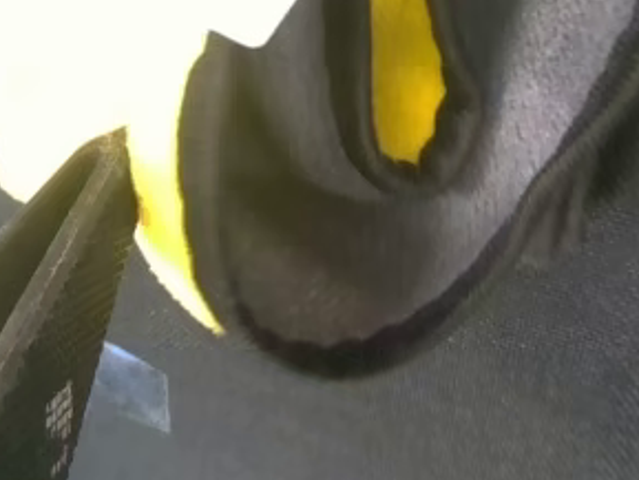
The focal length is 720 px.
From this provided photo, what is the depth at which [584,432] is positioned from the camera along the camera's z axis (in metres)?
0.176

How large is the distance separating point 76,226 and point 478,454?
0.135 metres

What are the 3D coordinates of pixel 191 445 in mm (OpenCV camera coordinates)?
(-42, 68, 248)

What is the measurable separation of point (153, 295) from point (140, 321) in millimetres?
13

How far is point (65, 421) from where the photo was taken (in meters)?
0.095

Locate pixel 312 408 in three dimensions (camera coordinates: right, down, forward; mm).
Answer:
(-2, 49, 216)

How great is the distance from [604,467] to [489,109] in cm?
9.6

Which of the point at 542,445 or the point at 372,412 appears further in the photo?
the point at 372,412

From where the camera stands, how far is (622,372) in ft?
0.544

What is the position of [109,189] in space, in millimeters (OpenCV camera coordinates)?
(-31, -8, 107)

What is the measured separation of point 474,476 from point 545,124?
0.340ft

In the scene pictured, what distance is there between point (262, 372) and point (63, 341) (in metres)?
0.133

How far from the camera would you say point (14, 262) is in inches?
3.70

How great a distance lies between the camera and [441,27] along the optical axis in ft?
0.451

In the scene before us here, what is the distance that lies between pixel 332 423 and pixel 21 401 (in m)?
0.142

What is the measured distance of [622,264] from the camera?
157 mm

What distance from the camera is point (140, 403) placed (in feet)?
0.830

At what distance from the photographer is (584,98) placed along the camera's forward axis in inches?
5.36

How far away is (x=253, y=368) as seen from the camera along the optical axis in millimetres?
222
